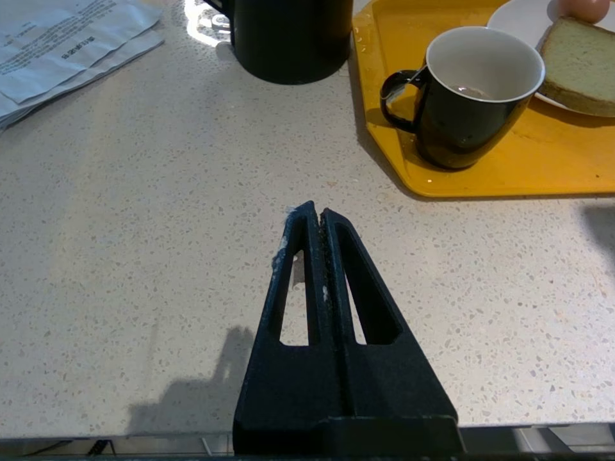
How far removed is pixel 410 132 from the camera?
0.392 metres

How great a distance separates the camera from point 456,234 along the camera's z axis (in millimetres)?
365

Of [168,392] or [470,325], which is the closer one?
[168,392]

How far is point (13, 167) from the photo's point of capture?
0.382 m

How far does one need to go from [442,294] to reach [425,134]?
0.459 feet

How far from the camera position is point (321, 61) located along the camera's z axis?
44.2 centimetres

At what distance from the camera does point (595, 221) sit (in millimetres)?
376

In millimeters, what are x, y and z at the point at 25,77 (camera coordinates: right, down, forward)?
(-310, -168, 432)

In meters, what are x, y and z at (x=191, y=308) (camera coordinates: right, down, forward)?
(-0.092, 0.062, 0.320)

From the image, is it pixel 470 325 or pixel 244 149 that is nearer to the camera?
pixel 470 325

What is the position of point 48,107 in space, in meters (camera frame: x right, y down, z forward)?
(-0.279, -0.132, 0.424)

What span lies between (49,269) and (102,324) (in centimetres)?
7.3

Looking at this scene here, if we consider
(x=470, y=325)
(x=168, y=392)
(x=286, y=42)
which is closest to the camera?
(x=168, y=392)

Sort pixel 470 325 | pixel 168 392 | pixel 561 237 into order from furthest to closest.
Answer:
1. pixel 561 237
2. pixel 470 325
3. pixel 168 392

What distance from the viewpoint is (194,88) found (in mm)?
447

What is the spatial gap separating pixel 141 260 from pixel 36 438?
0.479 feet

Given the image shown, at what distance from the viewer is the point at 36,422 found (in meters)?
0.276

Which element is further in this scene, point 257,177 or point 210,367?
point 257,177

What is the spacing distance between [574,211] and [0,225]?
513mm

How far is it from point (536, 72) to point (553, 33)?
19.2 cm

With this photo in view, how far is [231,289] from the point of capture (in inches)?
12.95

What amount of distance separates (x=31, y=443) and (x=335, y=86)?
421 millimetres

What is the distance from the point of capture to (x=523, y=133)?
0.426 metres
